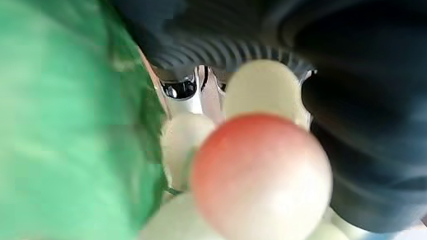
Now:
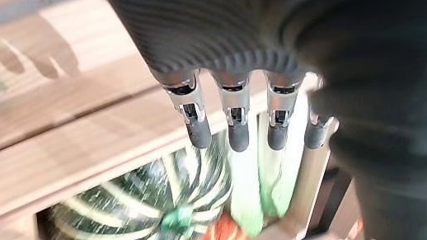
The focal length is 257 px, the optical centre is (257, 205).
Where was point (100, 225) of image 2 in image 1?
hidden
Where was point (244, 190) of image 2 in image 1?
hidden
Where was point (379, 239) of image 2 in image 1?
on the gripper
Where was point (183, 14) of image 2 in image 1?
on the gripper
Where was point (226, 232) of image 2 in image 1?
hidden
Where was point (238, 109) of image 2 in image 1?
moved
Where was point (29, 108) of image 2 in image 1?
hidden
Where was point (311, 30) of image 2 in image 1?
on the gripper
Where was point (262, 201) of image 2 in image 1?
hidden
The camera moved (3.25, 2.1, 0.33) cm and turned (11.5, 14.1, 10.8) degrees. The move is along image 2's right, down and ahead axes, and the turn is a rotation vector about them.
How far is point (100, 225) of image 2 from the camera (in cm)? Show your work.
Match in image 1: hidden, so can't triangulate
Estimated depth ≈ 25.4 cm
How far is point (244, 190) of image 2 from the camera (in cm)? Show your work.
Match in image 1: hidden, so can't triangulate
Estimated depth ≈ 41.6 cm
